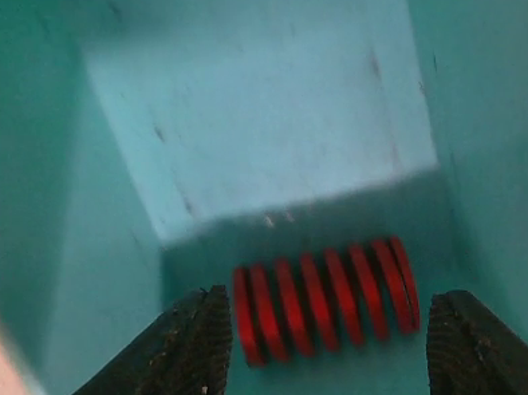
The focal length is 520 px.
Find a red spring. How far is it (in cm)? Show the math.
Pixel: (291, 307)
Endpoints: (316, 258), (335, 350)
Size in pixels = sqrt((335 - 316)**2 + (350 - 258)**2) = 94 px
Real size ~ 2.8 cm
Depth = focal length * real size / size in pixels = 520 * 2.8 / 94 = 15.5 cm
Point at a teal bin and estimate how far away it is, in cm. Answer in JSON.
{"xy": [203, 48], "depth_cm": 14.5}
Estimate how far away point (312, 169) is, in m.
0.161
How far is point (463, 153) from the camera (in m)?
0.144
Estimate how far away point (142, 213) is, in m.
0.156
